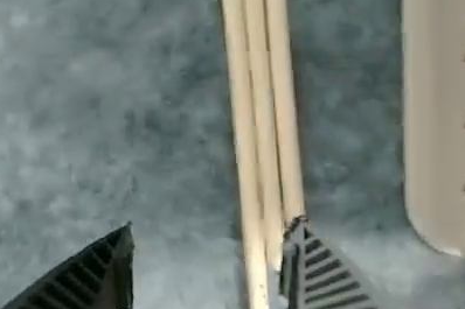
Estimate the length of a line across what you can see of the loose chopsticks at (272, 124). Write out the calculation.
Physical size ≈ 1.7 cm
Opposite edges: (234, 128), (296, 123)
Size in pixels = √((296 − 234)² + (128 − 123)²) = 62 px
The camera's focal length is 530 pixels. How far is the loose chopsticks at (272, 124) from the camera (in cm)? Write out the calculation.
Depth = focal length × physical size ÷ size in pixels = 530 × 1.7 ÷ 62 = 14.5 cm
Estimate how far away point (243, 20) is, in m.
0.15
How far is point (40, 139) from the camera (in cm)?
16.2
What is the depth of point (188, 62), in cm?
15.2
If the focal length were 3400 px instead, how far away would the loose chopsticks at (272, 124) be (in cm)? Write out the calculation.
Depth = focal length × physical size ÷ size in pixels = 3400 × 1.7 ÷ 62 = 93.2 cm
